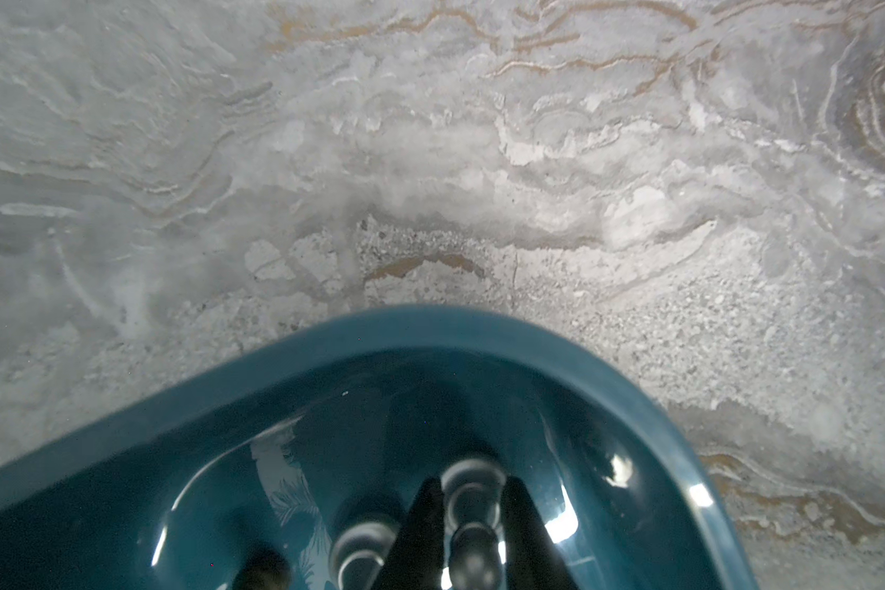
The brown pawn at x=263, y=578 is positioned to the gripper's left.
